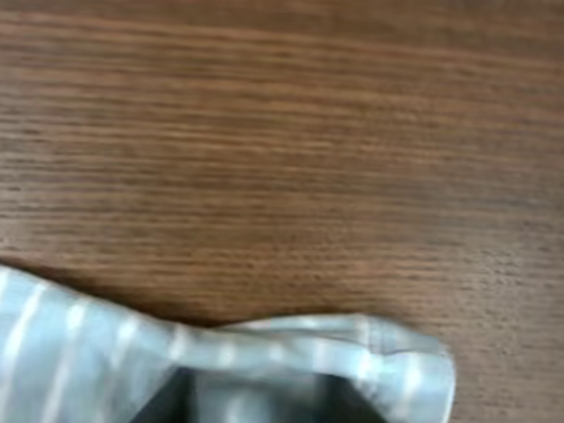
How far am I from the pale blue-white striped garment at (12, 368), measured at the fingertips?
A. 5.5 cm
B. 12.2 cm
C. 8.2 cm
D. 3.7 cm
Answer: A. 5.5 cm
